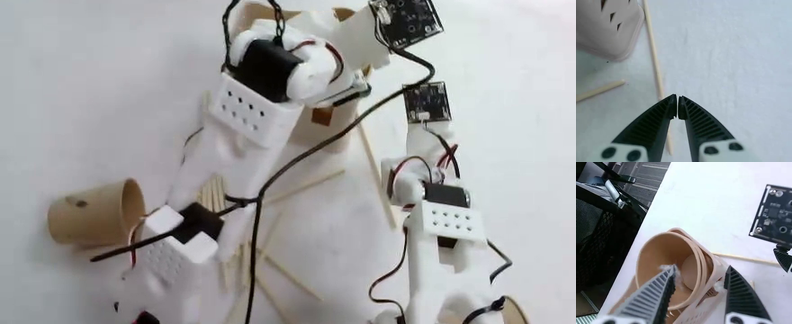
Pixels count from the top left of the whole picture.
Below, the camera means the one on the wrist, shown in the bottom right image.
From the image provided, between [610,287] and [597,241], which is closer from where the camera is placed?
[597,241]

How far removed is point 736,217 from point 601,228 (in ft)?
1.728

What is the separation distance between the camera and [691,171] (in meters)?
0.385

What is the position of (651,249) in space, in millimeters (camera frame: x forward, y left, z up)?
(175, 38, -8)

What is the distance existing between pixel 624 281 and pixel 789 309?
370mm

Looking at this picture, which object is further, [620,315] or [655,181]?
[655,181]

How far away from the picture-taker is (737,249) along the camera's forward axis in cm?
29.1

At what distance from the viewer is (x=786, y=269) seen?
19.9 centimetres

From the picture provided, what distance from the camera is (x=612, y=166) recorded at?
1.604 meters

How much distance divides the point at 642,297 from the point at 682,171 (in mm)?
377

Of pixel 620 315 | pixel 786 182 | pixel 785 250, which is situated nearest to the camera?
pixel 620 315

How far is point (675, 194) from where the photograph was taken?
0.393 meters

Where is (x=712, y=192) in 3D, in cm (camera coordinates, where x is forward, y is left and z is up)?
(34.5, -6.3, 11.4)

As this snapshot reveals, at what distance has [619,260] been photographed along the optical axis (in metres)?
0.720

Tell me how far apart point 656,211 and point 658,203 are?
2.4cm

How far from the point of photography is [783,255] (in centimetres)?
20.8

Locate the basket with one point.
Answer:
(694, 308)

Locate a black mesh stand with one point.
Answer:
[599,239]

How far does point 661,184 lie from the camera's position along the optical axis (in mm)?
424
